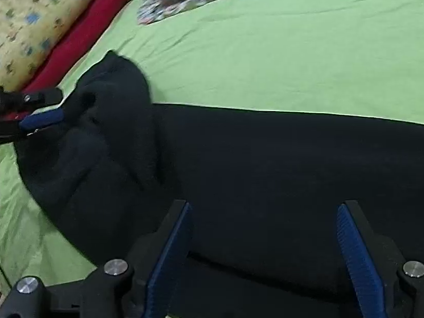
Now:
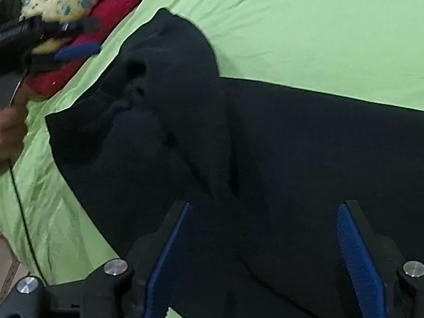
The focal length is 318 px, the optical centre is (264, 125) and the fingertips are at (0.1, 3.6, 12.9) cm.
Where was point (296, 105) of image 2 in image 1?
[215, 120]
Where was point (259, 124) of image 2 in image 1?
[179, 135]
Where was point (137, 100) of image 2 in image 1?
[90, 127]
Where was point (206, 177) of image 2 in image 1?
[145, 183]
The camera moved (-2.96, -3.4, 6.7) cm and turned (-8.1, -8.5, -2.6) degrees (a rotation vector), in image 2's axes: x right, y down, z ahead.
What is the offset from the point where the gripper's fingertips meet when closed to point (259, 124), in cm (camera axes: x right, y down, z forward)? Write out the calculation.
Match in image 1: (179, 135)
Lens distortion: small
Corrected for the turn = (179, 135) rotated by (8.1, 8.5, 2.6) degrees = (228, 87)
Disparity in y = 87 - 124 = -37 px
Pixels from centre = 87 - 125 = -38 px
Depth = (focal length * move down - pixels from centre * move ahead) / disparity = (318 * (-3.4) - (-38) * 6.7) / (-37) = (-1081.2 - (-254.6)) / (-37) = -826.6 / (-37) = 22.3 cm
Right of the camera = (x - centre x) * depth / focal length = (259 - 264) * 22.3 / 318 = -0.4 cm
Down from the camera = (y - centre y) * depth / focal length = (124 - 125) * 22.3 / 318 = -0.1 cm
Offset = (right, down, depth) - fingertips = (-0.4, -0.1, 22.3) - (0.1, 3.6, 12.9) = (-0.5, -3.7, 9.4) cm
Is that point where the fingertips would close? no
